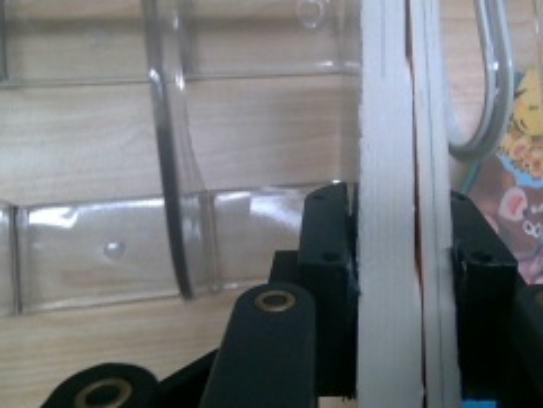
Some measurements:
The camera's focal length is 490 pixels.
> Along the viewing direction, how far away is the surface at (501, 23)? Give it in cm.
Somewhere near 10.9 cm.
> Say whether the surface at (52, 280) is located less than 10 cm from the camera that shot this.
no
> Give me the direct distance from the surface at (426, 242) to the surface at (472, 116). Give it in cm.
Just about 18.0 cm.
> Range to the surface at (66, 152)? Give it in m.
Close to 0.234 m.
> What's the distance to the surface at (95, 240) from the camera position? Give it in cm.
That's 22.9 cm.
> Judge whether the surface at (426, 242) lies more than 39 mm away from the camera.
yes
